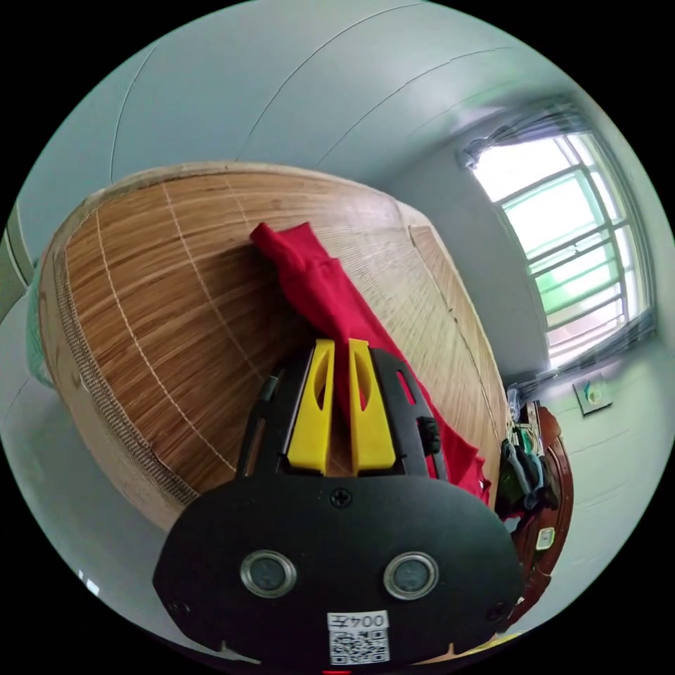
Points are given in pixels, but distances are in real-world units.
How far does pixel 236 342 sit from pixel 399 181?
219.1 cm

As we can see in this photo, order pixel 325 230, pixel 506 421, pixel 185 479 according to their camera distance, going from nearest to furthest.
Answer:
1. pixel 185 479
2. pixel 325 230
3. pixel 506 421

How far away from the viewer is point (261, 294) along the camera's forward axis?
178 mm

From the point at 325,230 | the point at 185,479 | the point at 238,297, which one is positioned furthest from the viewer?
the point at 325,230

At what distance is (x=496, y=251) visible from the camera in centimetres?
140.5

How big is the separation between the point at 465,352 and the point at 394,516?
82.8cm

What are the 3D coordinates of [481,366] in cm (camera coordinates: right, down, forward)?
(72.5, 11.6, 87.3)

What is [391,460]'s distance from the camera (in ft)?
0.205

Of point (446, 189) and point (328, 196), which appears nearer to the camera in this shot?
point (328, 196)

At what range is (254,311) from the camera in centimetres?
17.0

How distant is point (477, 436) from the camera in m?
0.567

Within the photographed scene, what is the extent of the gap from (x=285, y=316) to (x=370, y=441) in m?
0.154

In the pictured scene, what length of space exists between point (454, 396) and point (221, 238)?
599 mm

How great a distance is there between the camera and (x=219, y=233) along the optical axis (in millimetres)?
153

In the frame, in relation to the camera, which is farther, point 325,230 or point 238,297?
point 325,230

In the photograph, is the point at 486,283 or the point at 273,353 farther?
the point at 486,283

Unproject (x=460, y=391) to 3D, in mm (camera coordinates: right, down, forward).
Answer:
(371, 147, 539)

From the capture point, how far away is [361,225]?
1.190ft

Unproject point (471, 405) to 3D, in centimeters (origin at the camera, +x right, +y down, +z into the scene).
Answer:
(45.5, 21.3, 58.7)

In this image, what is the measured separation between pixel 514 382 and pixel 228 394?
289.2 centimetres

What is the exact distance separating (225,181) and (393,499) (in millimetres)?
287

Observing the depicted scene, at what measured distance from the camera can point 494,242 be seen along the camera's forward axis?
137.7cm

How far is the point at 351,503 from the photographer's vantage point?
4.4cm
